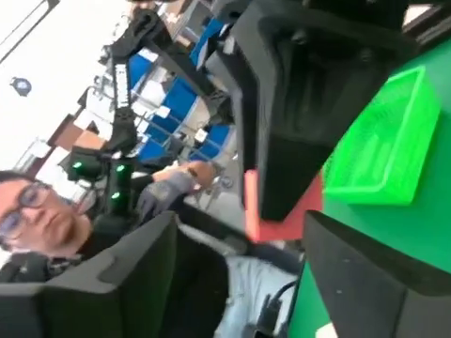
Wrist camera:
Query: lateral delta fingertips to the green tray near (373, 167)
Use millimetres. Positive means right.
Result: +197
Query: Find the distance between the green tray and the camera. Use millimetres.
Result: 381
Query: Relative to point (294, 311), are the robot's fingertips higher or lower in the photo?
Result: higher
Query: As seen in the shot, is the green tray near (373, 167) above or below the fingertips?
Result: above
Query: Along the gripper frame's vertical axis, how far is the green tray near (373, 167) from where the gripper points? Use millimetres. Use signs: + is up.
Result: -74
